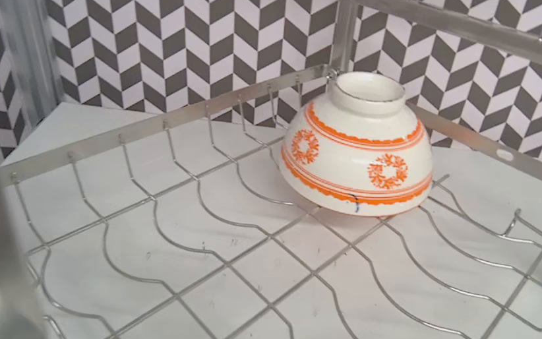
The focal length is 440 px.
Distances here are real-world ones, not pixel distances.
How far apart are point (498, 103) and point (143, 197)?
14.97 inches

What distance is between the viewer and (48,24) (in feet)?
1.587

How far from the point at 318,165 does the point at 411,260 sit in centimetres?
9.9

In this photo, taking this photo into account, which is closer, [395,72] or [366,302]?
[366,302]

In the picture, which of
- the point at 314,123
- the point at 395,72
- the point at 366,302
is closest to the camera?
the point at 366,302

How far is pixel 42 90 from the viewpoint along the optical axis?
49.6cm

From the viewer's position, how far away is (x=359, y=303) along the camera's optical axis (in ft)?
1.010

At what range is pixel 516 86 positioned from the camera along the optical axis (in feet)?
1.555

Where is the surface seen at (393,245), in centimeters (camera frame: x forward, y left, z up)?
(35.9, -9.8, -5.7)

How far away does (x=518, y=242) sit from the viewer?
37.2 cm

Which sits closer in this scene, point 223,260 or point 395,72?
point 223,260

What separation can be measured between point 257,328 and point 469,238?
0.198 m

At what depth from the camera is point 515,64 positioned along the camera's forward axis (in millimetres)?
465

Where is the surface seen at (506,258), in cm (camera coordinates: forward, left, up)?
(35.9, -18.5, -6.6)

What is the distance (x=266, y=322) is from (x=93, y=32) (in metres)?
0.365

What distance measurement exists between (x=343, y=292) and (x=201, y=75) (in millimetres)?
289

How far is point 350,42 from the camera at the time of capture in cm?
45.1

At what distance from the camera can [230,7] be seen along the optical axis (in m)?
0.456

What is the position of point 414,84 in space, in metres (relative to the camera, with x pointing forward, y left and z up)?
(0.485, -0.155, 0.086)

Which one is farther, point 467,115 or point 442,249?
point 467,115

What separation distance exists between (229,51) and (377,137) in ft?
0.739

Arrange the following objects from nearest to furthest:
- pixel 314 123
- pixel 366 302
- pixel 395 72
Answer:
pixel 366 302
pixel 314 123
pixel 395 72

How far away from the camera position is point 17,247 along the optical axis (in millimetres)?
81
